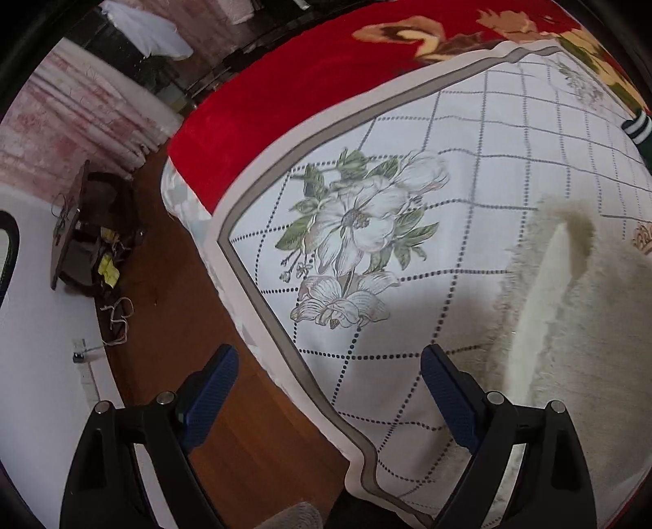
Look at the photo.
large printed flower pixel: <354, 227>
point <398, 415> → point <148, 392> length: 123.8 centimeters.
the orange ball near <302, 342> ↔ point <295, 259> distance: Orange ball not visible.
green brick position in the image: Not in frame.
